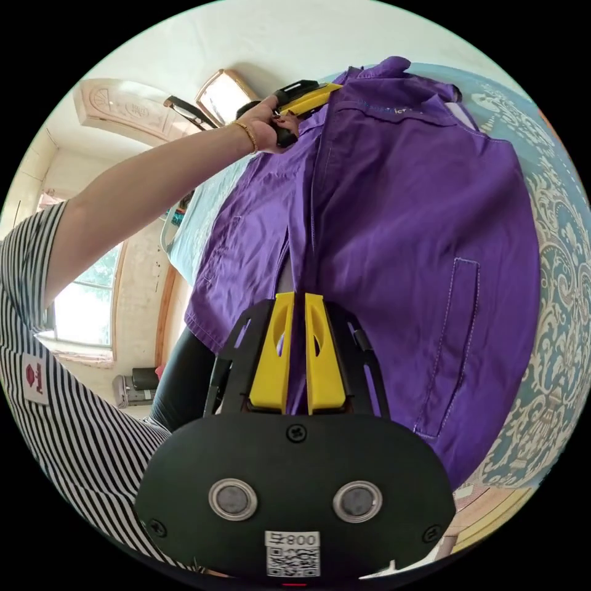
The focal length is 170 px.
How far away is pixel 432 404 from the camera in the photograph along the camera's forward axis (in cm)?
10.6

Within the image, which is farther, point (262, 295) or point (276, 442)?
point (262, 295)

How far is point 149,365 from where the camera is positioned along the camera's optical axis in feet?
8.02

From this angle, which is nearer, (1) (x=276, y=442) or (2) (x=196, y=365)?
(1) (x=276, y=442)

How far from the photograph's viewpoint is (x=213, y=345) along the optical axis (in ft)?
1.02

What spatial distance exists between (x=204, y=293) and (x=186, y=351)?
13.9 cm

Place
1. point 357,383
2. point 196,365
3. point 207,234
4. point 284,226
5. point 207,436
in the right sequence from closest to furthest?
point 207,436 < point 357,383 < point 284,226 < point 196,365 < point 207,234

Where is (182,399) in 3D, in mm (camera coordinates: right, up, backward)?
(-234, -201, -269)

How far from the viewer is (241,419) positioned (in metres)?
0.05

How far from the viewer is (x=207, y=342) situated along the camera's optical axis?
1.031 ft

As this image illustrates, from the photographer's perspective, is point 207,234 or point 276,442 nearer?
point 276,442

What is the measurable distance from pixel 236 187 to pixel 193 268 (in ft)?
0.95

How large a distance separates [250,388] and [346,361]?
44mm

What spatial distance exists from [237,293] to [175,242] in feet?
2.49

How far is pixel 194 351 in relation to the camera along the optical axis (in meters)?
0.32

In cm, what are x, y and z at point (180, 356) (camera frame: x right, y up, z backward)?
(-25.1, -12.1, -30.9)

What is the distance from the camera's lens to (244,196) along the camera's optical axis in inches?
13.87

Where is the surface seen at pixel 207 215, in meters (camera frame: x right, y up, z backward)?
(-0.327, 0.304, -0.531)

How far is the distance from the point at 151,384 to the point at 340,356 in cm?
360.4

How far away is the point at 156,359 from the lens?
98.88 inches

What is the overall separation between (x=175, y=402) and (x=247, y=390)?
349 millimetres

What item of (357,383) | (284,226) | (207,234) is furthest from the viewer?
(207,234)

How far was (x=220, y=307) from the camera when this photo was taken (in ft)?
1.06
